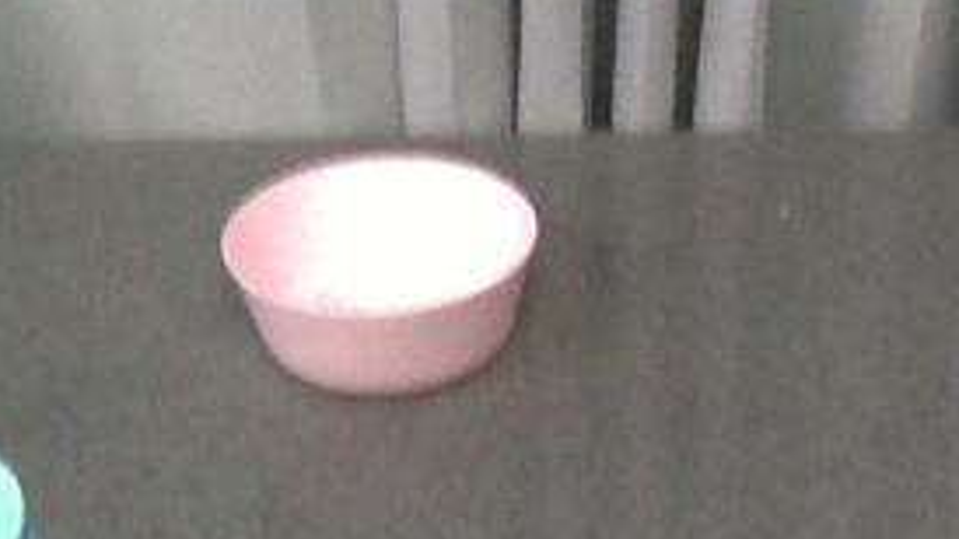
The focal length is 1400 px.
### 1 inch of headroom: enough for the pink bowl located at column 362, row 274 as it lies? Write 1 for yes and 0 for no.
0

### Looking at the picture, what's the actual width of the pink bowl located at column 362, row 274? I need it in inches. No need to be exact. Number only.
4

